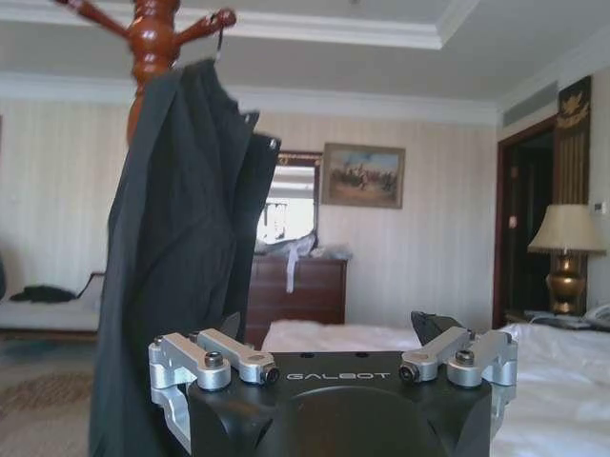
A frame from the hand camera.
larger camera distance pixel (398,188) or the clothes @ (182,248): pixel (398,188)
